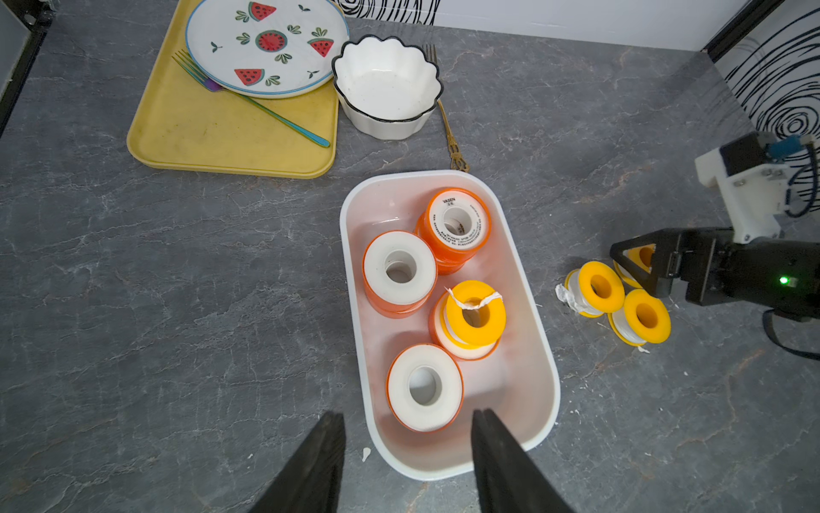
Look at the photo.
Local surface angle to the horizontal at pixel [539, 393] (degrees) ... 83
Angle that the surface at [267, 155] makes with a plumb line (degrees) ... 89
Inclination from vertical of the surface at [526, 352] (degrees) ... 8
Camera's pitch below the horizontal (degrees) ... 66
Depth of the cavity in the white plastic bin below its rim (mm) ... 63
